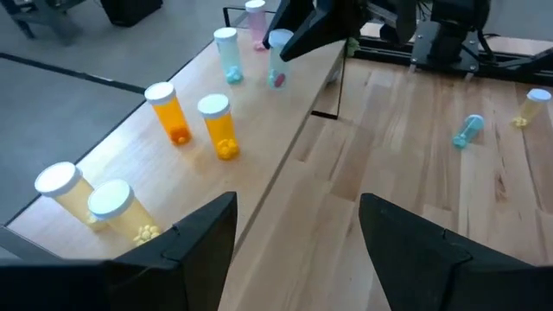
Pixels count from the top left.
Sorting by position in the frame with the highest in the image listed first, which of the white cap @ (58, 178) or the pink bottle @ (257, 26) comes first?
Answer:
the pink bottle
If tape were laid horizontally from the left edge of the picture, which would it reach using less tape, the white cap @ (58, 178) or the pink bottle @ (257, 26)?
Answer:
the white cap
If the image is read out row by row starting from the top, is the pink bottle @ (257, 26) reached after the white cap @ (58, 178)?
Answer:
no
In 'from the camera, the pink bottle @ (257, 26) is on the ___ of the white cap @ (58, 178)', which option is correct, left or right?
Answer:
right
